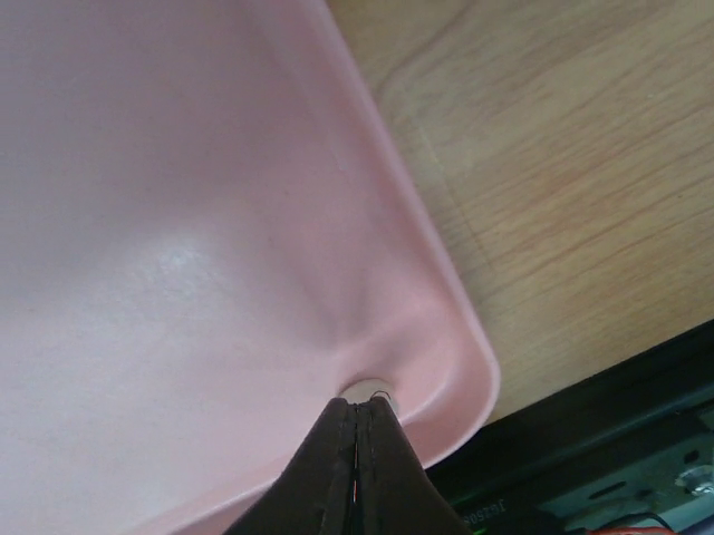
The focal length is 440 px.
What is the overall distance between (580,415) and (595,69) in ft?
0.432

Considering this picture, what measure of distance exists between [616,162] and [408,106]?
0.050 metres

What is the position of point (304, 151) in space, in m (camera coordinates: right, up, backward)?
(-0.009, 0.020, -0.077)

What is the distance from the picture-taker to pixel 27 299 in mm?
83

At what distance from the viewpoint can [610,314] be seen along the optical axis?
125 mm

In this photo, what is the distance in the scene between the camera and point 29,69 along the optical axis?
6.2 cm

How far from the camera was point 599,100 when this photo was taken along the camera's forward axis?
0.279ft

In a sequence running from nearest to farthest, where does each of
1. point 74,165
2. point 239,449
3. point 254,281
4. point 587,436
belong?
point 74,165 → point 254,281 → point 239,449 → point 587,436

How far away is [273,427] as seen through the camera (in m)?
0.122

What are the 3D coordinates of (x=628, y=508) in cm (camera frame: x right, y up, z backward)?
(13.0, -11.6, -20.7)

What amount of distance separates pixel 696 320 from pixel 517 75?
0.358ft

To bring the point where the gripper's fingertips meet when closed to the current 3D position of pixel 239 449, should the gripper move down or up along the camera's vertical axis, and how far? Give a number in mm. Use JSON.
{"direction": "down", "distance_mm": 19}

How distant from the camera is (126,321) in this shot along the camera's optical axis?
0.091 m

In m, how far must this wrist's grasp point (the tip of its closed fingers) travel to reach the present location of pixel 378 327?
0.022

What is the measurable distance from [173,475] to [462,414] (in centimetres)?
8.5

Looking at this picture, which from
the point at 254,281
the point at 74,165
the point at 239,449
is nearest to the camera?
the point at 74,165

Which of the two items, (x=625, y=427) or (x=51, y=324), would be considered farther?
(x=625, y=427)

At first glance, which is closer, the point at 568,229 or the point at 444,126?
the point at 444,126

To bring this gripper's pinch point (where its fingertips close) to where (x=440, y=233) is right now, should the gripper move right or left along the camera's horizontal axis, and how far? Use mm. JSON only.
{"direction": "right", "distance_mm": 17}

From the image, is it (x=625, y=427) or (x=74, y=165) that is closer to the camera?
(x=74, y=165)

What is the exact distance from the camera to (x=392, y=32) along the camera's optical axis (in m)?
0.071

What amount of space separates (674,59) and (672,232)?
0.150 ft

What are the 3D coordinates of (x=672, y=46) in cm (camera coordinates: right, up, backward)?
(5.9, 4.2, -8.1)

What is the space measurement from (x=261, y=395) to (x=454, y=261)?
2.35 inches

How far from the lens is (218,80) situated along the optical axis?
68mm

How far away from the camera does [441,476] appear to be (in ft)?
0.552

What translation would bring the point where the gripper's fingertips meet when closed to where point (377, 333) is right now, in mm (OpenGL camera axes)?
(4, 18, -11)
